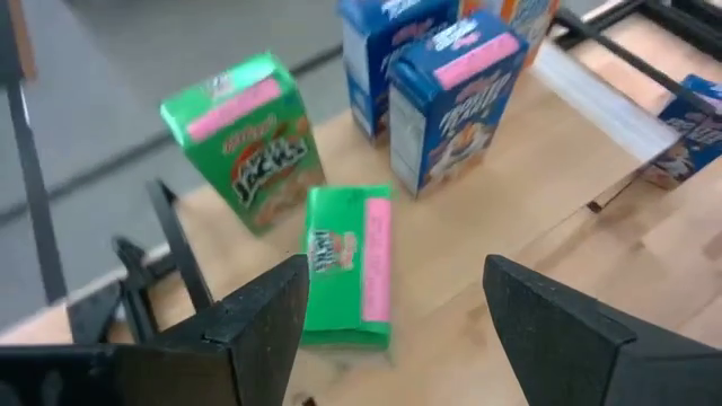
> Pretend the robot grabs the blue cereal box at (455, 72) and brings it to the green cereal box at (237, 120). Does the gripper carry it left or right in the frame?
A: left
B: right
A
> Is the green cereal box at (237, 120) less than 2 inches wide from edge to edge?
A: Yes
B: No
B
